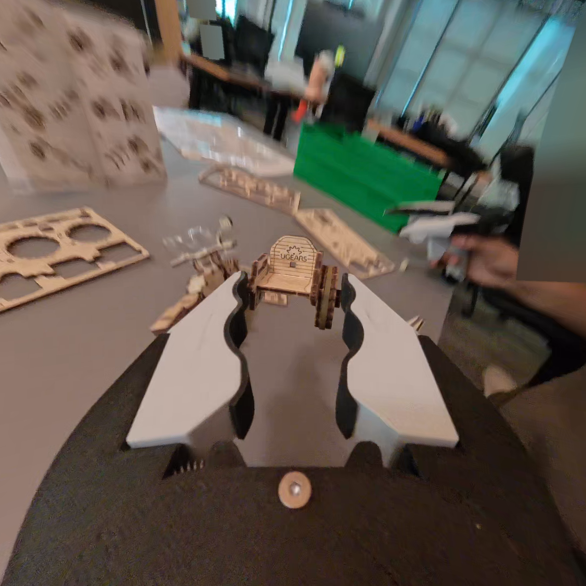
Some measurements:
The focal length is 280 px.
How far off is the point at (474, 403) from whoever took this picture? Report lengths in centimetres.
The point at (474, 403) appears at a camera distance of 6.8 centimetres.

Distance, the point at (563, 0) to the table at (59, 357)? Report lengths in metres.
The estimated distance from the table at (59, 357) to the point at (563, 0) is 6.780 metres.

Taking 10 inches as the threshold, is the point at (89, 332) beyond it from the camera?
no

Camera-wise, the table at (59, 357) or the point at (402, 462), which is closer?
In the comparison between the table at (59, 357) and the point at (402, 462), the closer to the camera is the point at (402, 462).

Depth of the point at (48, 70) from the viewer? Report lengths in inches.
The distance from the camera to the point at (48, 70) is 11.2 inches.

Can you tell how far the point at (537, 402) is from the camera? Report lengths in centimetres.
The point at (537, 402) has a depth from the camera of 25.6 centimetres.

